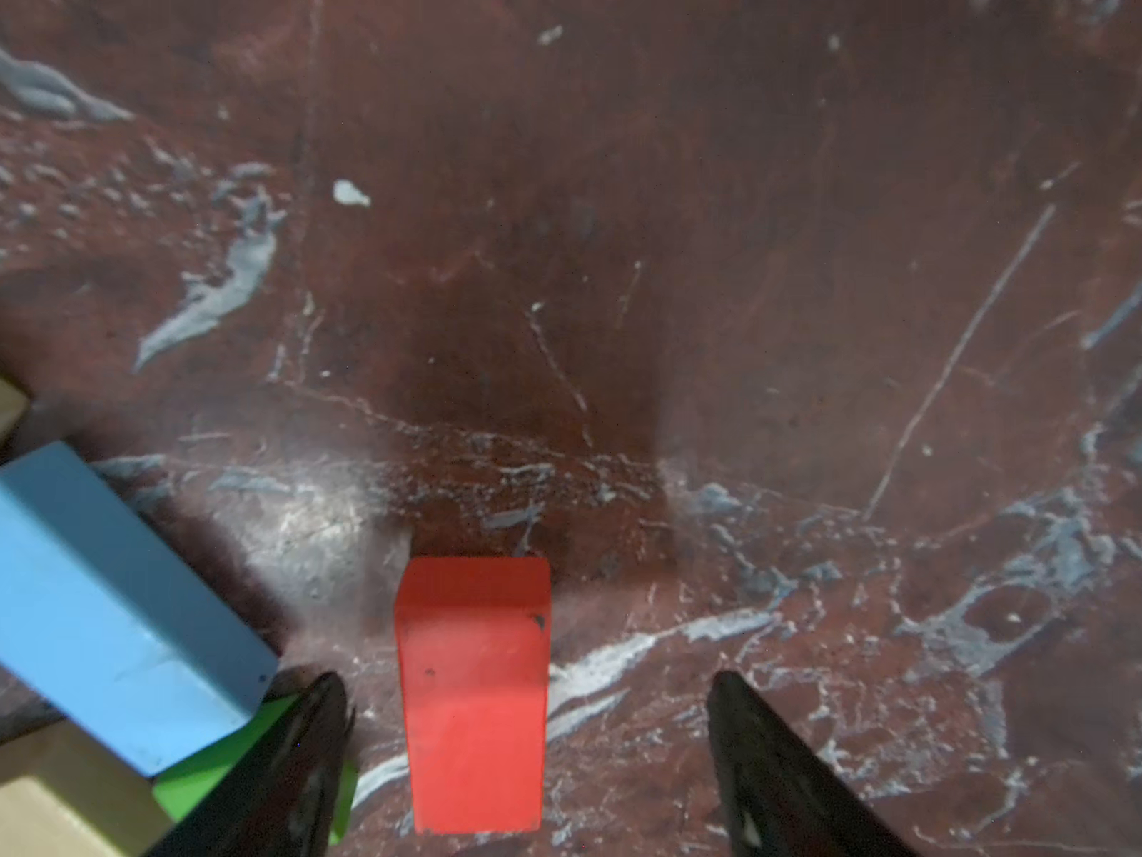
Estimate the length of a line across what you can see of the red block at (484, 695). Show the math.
Physical span: about 2.9 cm
Edge pixels: (402, 695), (546, 695)
Apparent span = 546 - 402 = 144 px
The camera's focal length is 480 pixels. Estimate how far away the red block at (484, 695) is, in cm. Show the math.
Distance = focal length * physical span / apparent span = 480 * 2.9 / 144 = 9.7 cm
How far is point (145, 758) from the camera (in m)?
0.097
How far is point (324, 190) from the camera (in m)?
0.077
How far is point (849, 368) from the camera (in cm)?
9.2
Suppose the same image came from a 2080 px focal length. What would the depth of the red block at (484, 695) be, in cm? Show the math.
Distance = focal length * physical span / apparent span = 2080 * 2.9 / 144 = 41.9 cm
